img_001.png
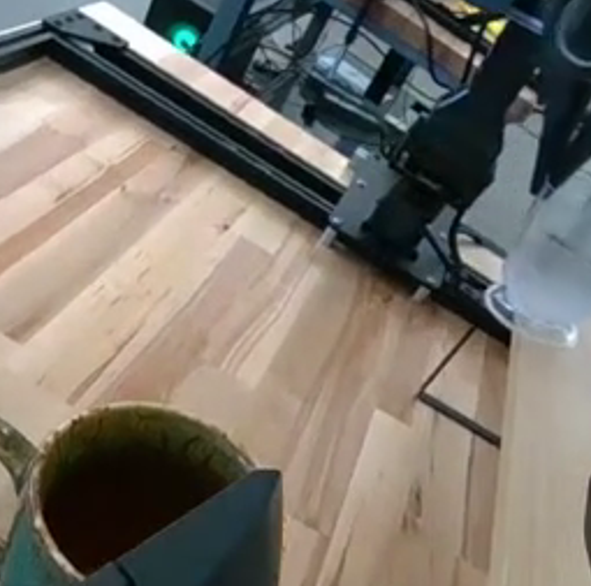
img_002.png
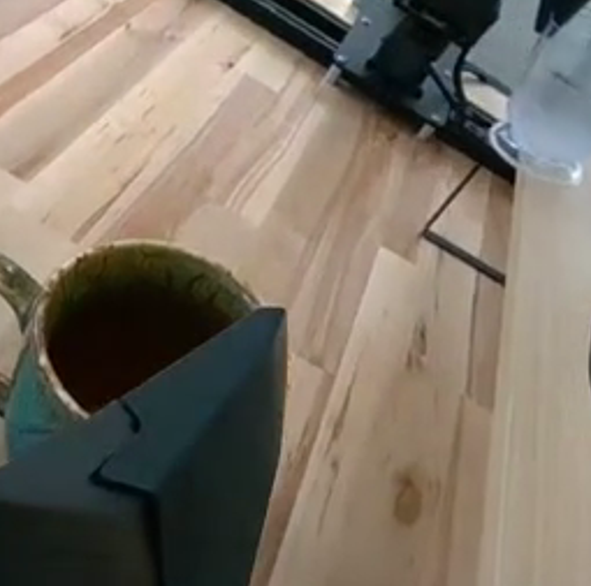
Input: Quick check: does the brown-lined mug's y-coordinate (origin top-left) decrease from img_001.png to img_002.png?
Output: yes
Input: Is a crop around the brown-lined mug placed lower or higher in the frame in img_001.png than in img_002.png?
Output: lower
